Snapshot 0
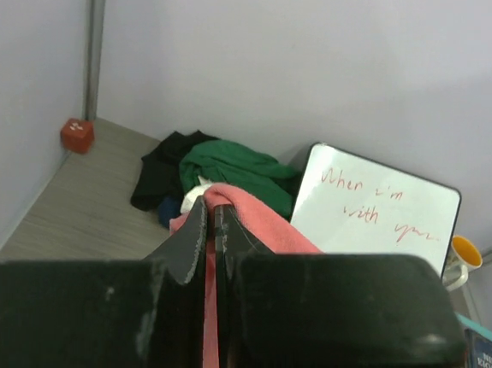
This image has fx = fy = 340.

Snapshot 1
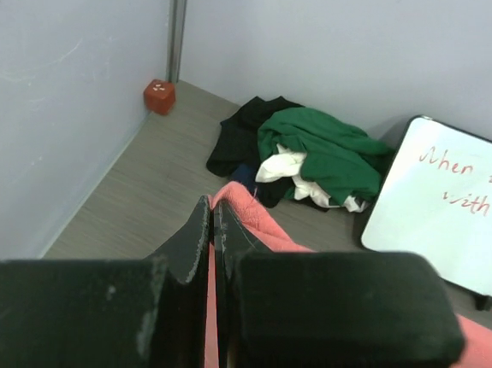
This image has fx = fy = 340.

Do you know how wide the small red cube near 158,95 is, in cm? Best guess: 8 cm.
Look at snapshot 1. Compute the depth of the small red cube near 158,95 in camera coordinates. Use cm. Its depth is about 77 cm.
